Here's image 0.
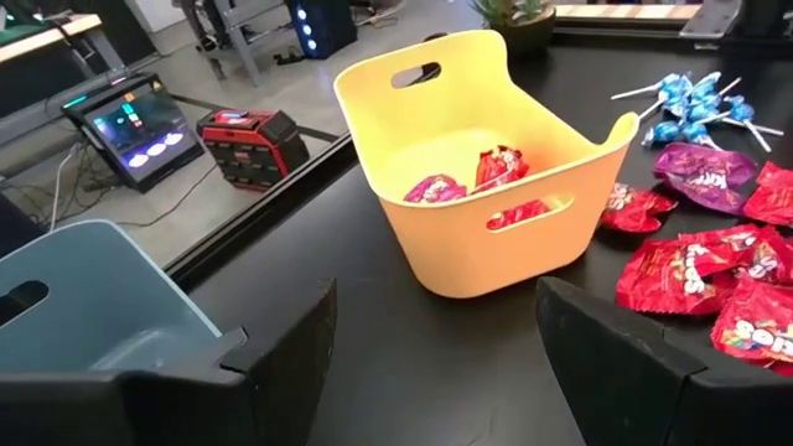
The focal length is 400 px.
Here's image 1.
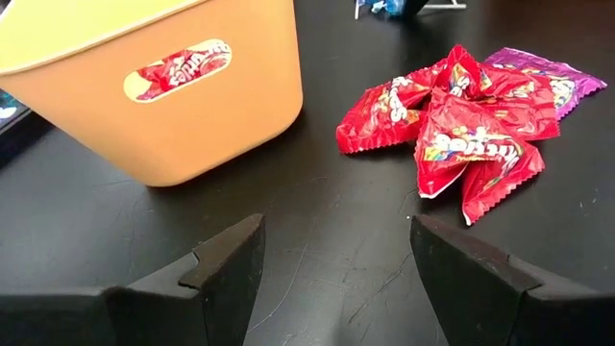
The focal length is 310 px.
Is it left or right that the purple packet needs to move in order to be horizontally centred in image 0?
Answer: left
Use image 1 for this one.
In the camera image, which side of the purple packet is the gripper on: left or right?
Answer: left
